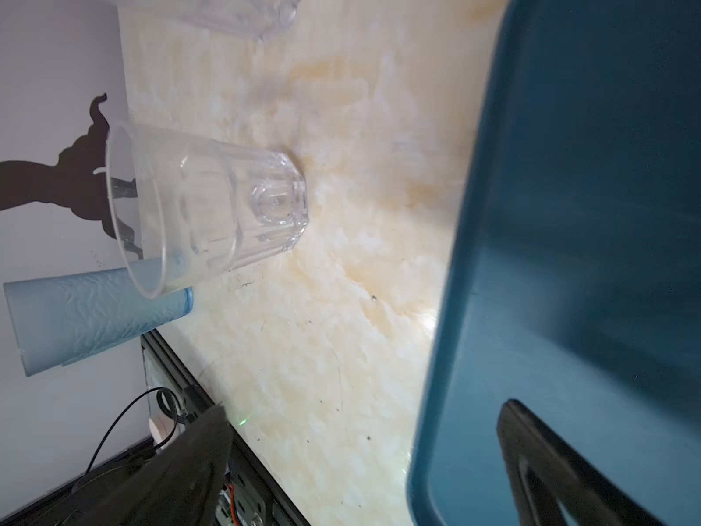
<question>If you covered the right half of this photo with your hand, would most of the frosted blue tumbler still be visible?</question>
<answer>Yes.</answer>
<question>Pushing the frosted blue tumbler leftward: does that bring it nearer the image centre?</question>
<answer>No.</answer>
